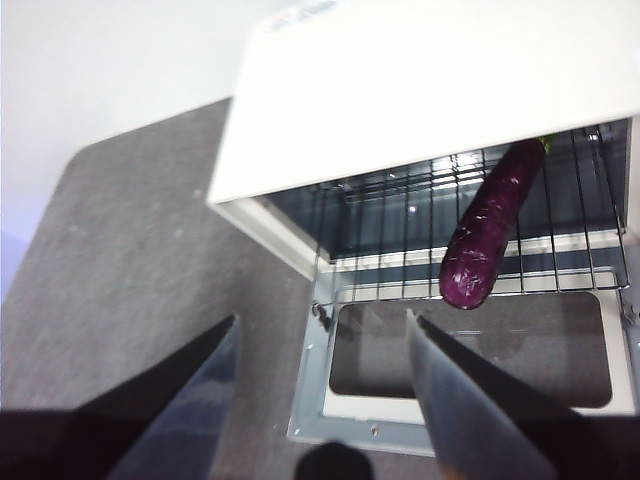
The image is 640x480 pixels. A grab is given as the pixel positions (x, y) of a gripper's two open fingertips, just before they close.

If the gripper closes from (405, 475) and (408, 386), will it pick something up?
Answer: Yes

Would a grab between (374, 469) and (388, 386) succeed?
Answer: Yes

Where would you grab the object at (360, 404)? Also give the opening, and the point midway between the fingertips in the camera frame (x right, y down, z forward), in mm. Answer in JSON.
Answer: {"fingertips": [[368, 463], [376, 389]], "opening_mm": 61, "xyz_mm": [40, 167, 403]}

